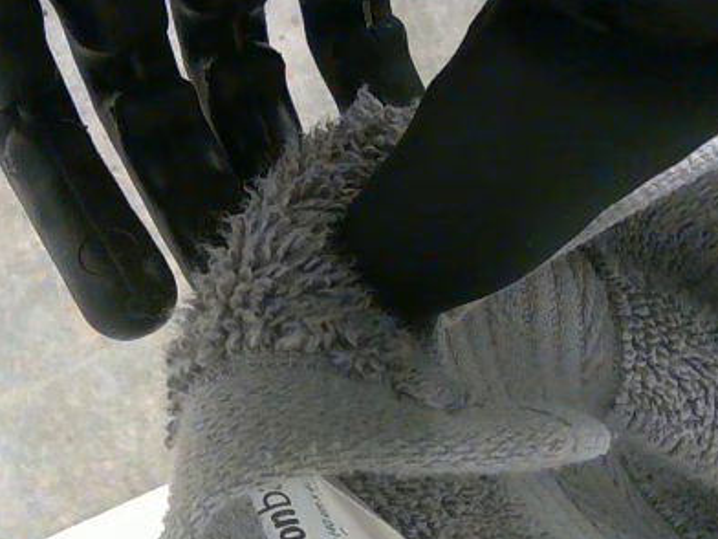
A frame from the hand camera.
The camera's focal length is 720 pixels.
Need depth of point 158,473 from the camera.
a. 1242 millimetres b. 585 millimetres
b
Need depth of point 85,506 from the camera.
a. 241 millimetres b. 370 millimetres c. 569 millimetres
c
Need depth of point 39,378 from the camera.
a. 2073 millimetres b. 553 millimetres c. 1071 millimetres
b
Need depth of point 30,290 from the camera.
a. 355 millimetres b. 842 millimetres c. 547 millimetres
c
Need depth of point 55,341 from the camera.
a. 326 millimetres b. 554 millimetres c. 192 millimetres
b
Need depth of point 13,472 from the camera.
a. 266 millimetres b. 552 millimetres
b
